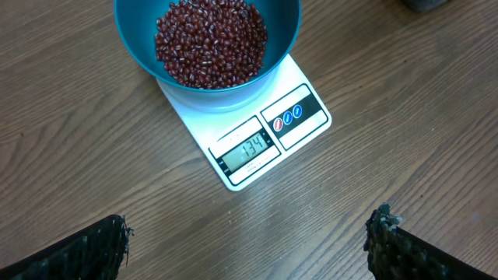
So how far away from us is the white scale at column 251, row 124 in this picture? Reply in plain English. Around 0.293 m.
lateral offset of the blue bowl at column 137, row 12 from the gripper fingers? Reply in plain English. For the blue bowl at column 137, row 12: 0.110 m to the left.
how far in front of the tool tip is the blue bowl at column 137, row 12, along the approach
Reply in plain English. 0.203 m from the fingertips.
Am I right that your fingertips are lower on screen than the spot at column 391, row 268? No.
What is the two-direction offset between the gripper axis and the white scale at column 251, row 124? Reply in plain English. To line the gripper up with the white scale at column 251, row 124 in its own frame, it should move 0.002 m to the right and 0.040 m down.
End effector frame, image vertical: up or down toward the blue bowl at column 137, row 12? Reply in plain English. Should be up.
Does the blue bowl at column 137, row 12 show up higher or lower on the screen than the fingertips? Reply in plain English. In the picture, the blue bowl at column 137, row 12 appears higher than the fingertips.
